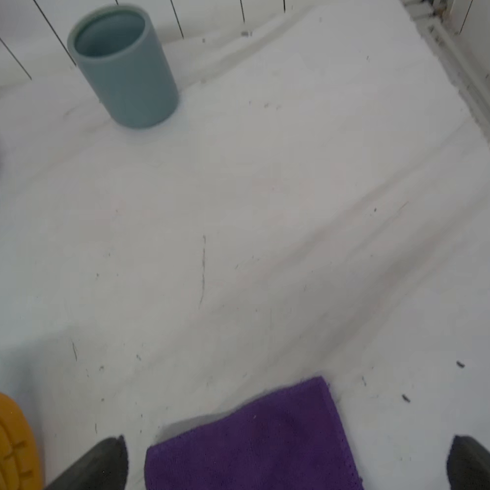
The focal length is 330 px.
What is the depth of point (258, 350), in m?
0.238
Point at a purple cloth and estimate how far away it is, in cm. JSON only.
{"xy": [260, 483], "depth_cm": 19.7}
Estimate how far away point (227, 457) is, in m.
0.207
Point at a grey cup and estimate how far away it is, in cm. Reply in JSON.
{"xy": [123, 65], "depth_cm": 28.4}
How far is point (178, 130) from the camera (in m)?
0.335
